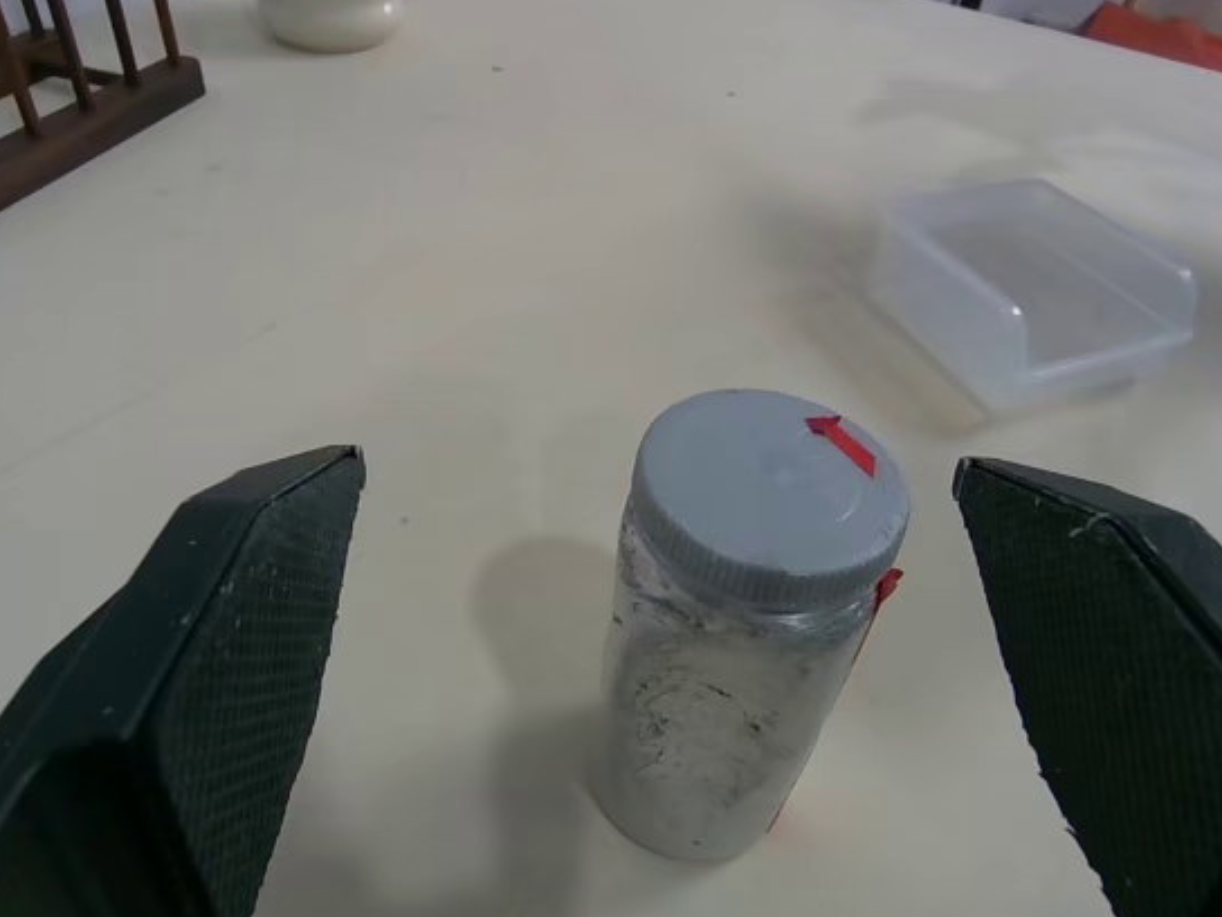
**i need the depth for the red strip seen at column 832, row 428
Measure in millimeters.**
167

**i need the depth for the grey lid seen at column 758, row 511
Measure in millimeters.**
151

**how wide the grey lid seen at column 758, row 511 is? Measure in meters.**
0.05

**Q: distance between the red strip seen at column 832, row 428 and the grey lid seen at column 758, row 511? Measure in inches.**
1

